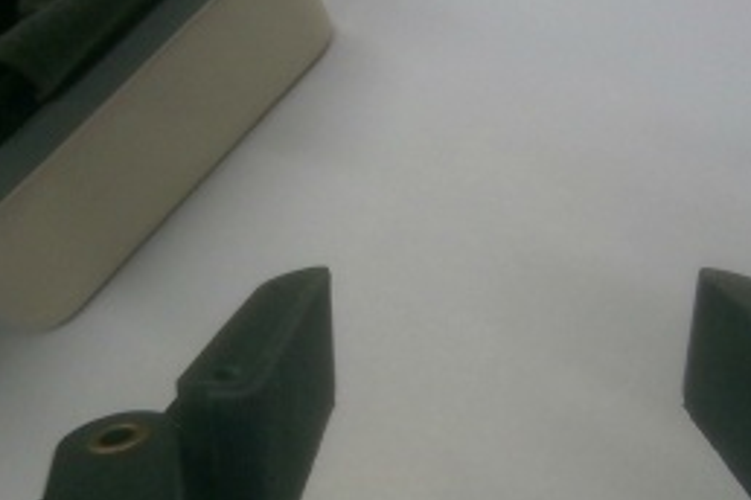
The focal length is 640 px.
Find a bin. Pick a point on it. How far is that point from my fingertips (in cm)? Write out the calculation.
Where the fingertips would meet: pixel (503, 304), depth ≈ 11.2 cm
Bin: pixel (129, 167), depth ≈ 31.5 cm
Ahead = object depth − fingertip depth = 31.5 − 11.2 = 20.3 cm
Right of the fingertips ≈ -17.1 cm
Down from the fingertips ≈ -5.7 cm
Straight-line distance = √(ahead² + right² + down²) = √(20.3² + (-17.1)² + (-5.7)²) = 27.1 cm
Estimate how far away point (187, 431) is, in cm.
6.8
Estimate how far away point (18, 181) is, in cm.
27.7
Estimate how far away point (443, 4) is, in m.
0.373
